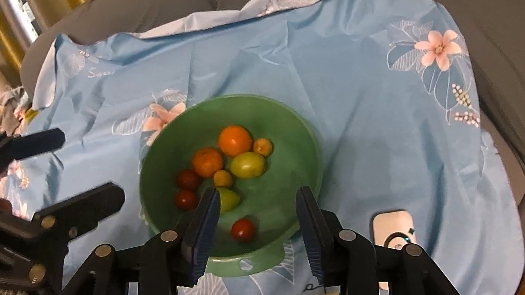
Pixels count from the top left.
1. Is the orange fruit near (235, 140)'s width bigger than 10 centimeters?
No
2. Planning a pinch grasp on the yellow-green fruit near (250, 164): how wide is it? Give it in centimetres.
4.6 centimeters
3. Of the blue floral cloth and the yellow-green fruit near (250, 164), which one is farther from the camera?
The blue floral cloth
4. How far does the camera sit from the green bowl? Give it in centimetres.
30.0 centimeters
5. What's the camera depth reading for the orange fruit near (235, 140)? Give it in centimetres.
30.5 centimeters
